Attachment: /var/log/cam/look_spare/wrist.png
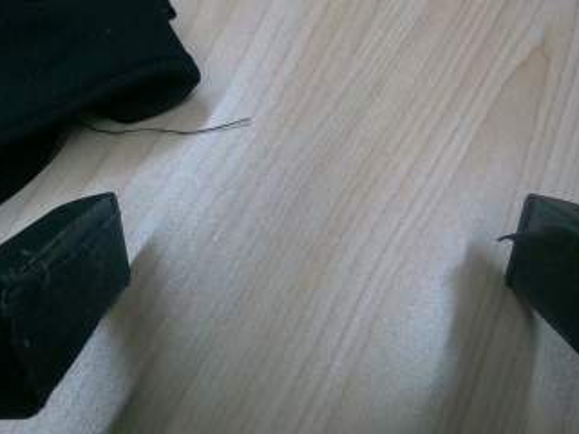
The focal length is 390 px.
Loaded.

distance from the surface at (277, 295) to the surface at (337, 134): 2 inches
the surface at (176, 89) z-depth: 4 inches
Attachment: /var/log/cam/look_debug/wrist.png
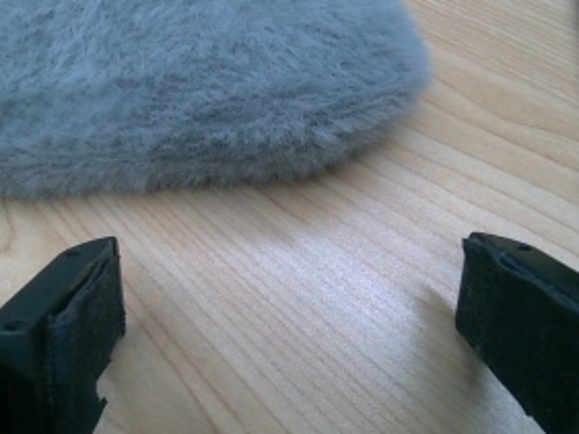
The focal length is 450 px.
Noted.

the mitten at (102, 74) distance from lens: 4 inches
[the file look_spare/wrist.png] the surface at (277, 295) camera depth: 4 inches
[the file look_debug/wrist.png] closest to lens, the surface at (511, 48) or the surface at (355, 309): The surface at (355, 309)
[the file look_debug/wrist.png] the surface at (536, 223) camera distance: 5 inches
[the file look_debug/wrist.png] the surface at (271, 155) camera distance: 4 inches
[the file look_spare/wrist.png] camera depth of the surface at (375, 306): 4 inches
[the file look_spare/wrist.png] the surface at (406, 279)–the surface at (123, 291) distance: 3 inches
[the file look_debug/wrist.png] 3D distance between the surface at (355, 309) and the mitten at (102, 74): 3 inches
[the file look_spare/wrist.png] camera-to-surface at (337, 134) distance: 4 inches
